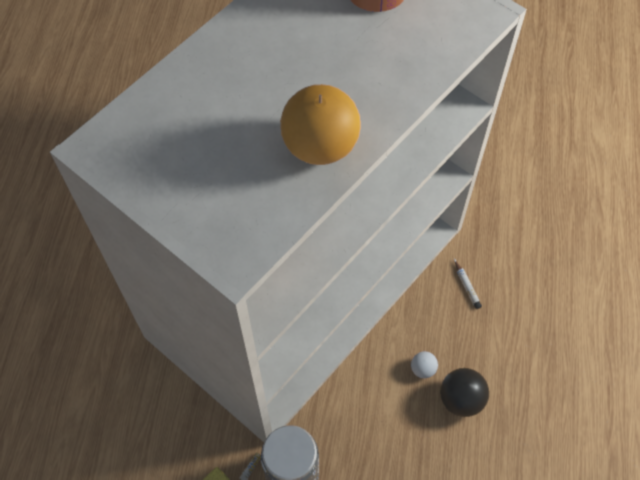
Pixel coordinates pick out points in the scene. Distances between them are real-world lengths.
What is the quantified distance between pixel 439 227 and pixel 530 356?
9.98 inches

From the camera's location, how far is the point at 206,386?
1.239 m

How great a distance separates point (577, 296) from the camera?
1.346 m

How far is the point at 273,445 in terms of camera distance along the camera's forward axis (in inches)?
43.39

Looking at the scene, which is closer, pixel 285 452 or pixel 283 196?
pixel 283 196

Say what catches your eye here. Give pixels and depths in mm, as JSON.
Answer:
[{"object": "jar", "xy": [290, 455], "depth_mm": 1096}, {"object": "ball", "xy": [464, 392], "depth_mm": 1202}]

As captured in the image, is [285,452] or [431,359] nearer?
[285,452]

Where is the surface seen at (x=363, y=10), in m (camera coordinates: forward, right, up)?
(0.950, 0.049, 0.257)

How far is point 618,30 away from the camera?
63.12 inches

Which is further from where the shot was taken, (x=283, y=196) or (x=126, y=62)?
(x=126, y=62)

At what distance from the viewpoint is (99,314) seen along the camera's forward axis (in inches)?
52.56

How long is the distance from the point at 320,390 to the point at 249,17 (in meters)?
0.584

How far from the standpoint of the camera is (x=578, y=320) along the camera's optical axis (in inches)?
52.24

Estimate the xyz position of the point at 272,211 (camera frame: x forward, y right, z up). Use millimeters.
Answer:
(829, -46, 28)

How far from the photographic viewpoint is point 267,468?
1.090 m

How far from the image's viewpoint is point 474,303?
4.367 feet

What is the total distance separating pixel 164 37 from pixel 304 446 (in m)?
0.864

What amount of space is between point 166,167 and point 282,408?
521 millimetres
